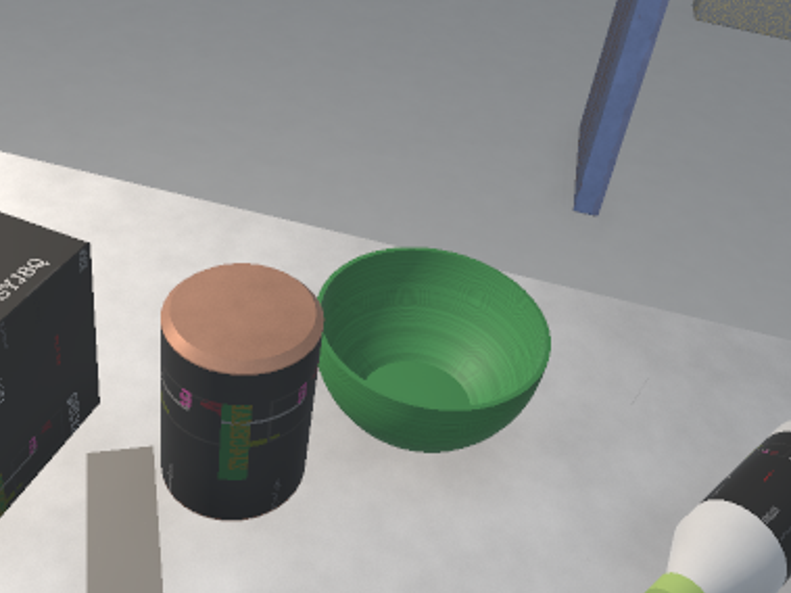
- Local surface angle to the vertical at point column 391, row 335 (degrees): 41
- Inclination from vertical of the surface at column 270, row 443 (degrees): 0
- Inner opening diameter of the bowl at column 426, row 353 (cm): 12.3
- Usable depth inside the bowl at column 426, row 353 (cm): 6.3
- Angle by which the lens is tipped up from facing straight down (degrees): 50
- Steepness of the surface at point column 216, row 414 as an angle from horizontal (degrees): 90
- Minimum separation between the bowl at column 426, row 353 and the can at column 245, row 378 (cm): 0.9
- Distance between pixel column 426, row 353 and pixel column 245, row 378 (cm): 18.4
